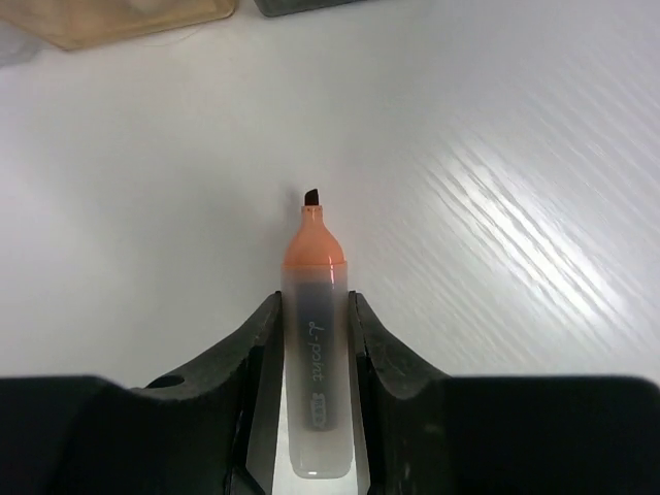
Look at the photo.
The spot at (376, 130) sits 15.9cm from the camera.
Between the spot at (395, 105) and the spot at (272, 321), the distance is 9.6cm.
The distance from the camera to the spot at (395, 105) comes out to 15.7cm.
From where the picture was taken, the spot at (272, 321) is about 11.5cm away.
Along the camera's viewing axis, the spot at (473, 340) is 16.5cm out.
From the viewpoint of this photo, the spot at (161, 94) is 16.2cm away.
